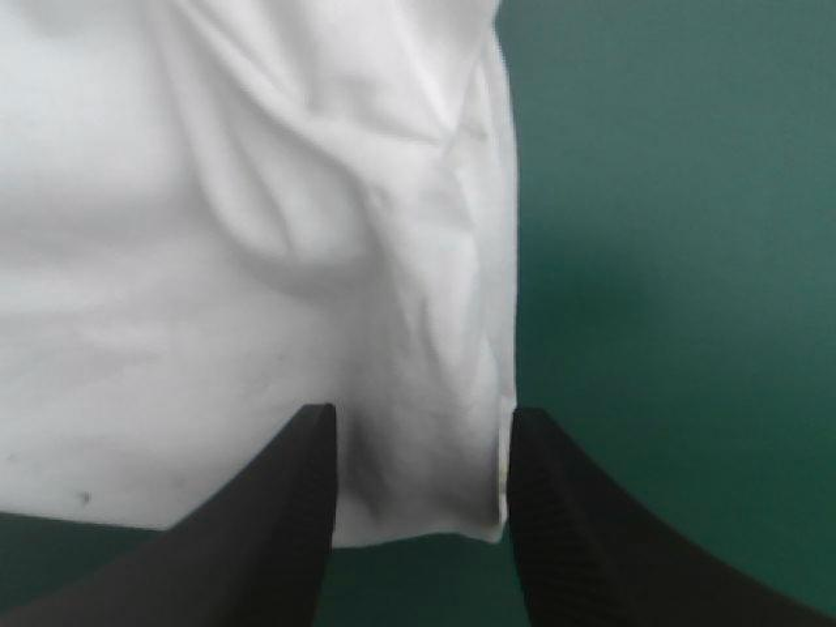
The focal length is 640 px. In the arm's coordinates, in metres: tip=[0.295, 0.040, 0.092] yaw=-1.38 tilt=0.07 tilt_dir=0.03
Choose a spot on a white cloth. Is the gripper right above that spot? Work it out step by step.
White cloth: at (259, 192)
Going straight down, the gripper lands at: (423, 449)
Offset right in the picture ≈ -0.030 m
Offset up in the picture ≈ 0.047 m
Picture right, in the arm's axes = (cos(yaw), sin(yaw)) = (cos(-1.38), sin(-1.38)) = (0.190, -0.982)
Picture up, in the arm's axes = (-sin(yaw), cos(yaw)) = (0.982, 0.190)
Move = offset right × picture right + offset up × picture up = -0.030 × (0.190, -0.982) + 0.047 × (0.982, 0.190) = (0.040, 0.038) m
Target = tip + move = (0.295, 0.040) + (0.040, 0.038) = (0.335, 0.078) m
Distance to move = √(0.040² + 0.038²) = 0.055 m
Lined up (within 0.02 m)? 0.055 ≥ 0.02, so no
